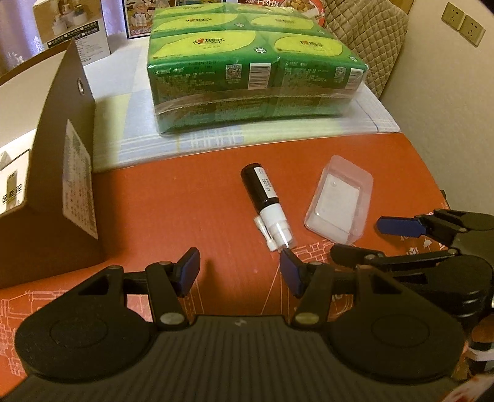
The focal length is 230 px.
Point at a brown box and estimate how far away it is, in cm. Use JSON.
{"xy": [48, 236], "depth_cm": 11.0}
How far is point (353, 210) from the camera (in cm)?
23.6
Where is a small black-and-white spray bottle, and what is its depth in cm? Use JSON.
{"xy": [278, 236], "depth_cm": 20.1}
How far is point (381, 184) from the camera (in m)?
0.262
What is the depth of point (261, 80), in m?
0.224
